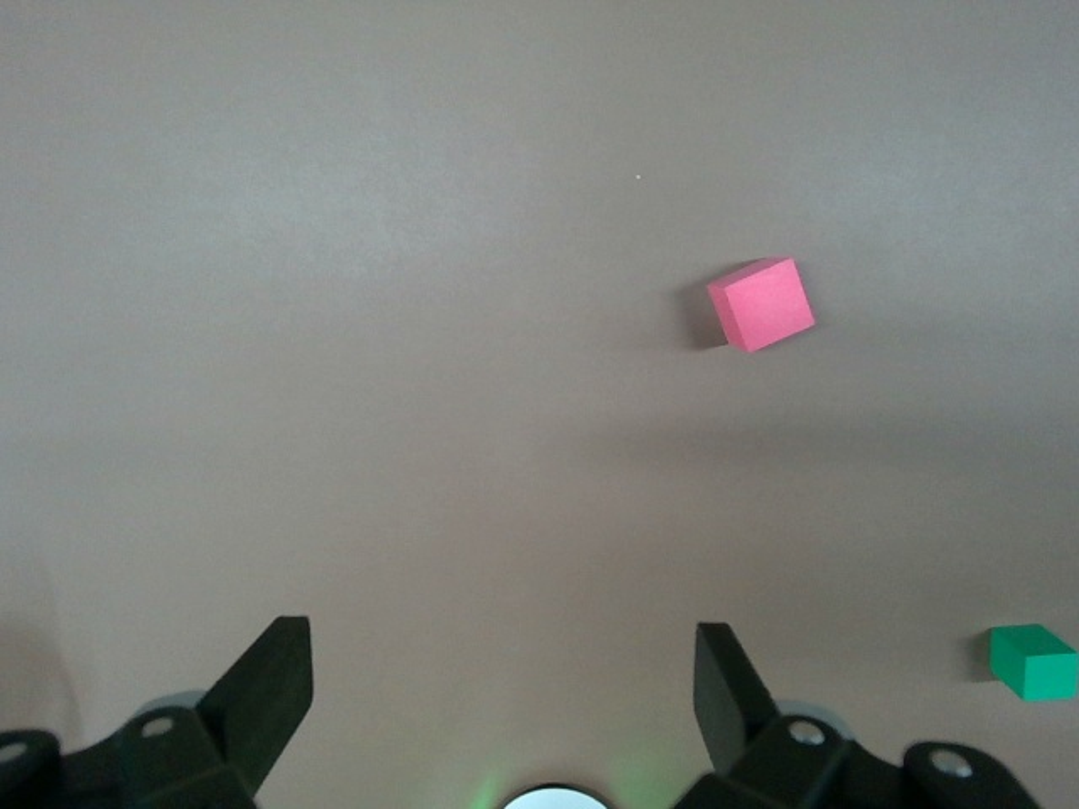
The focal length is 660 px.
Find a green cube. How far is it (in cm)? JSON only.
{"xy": [1036, 664], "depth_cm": 61.4}
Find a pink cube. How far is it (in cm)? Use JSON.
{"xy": [762, 304], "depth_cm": 53.3}
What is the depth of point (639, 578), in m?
0.655
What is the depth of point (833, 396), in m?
0.610
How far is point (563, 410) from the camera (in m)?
0.617
